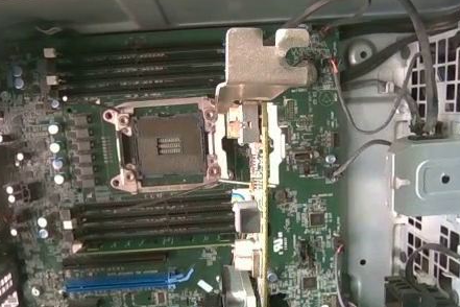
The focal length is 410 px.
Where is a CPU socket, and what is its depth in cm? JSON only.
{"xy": [169, 148], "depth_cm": 34.1}
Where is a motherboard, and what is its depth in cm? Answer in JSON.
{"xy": [127, 195], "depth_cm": 34.9}
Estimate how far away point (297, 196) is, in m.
0.35
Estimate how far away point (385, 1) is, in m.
0.27
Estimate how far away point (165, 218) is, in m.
0.35
